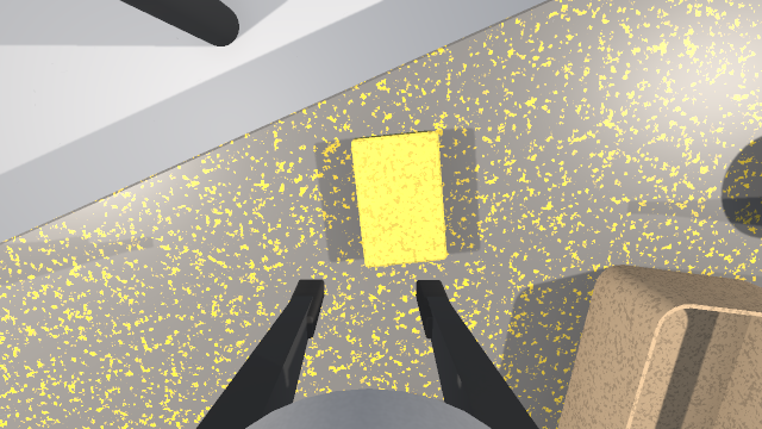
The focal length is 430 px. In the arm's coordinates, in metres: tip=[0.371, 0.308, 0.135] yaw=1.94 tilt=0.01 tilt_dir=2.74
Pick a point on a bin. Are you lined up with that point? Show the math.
Bin: pixel (686, 358)
Where the gripper would land: (370, 207)
Gap right in the image ≈ 0.297 m
Gap up in the image ≈ -0.148 m
Image right, in the arm's axes = (cos(yaw), sin(yaw)) = (cos(1.94), sin(1.94)) = (-0.361, 0.933)
Image up, in the arm's axes = (-sin(yaw), cos(yaw)) = (-0.933, -0.361)
Move = gap right × image right + gap up × image up = 0.297 × (-0.361, 0.933) + (-0.148) × (-0.933, -0.361) = (0.031, 0.331) m
Goal = tip + move = (0.371, 0.308) + (0.031, 0.331) = (0.402, 0.639) m
Length of the move = √(0.031² + 0.331²) = 0.332 m
Lined up (within 0.02 m)? 0.332 ≥ 0.02, so no
